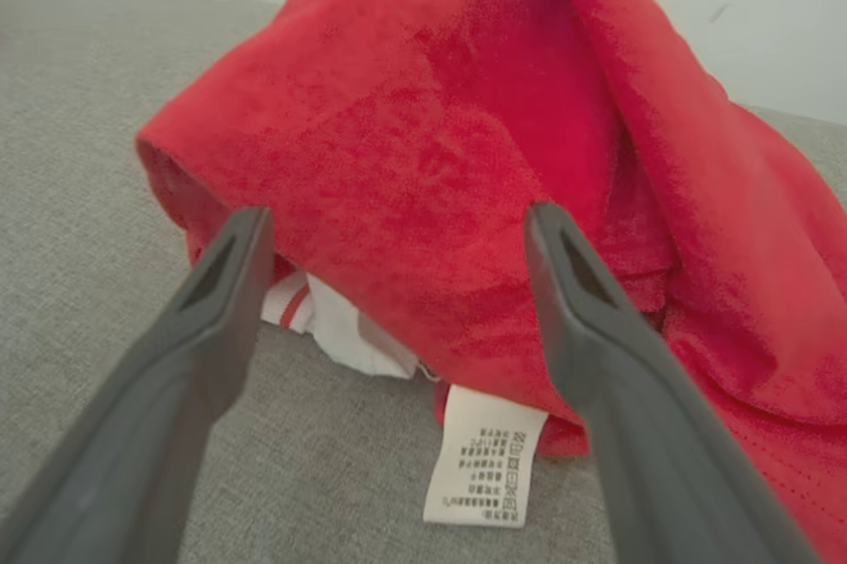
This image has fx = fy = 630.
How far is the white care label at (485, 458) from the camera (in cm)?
15.6
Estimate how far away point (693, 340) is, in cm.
16.9
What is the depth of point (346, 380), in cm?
19.0
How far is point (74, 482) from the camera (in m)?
0.063
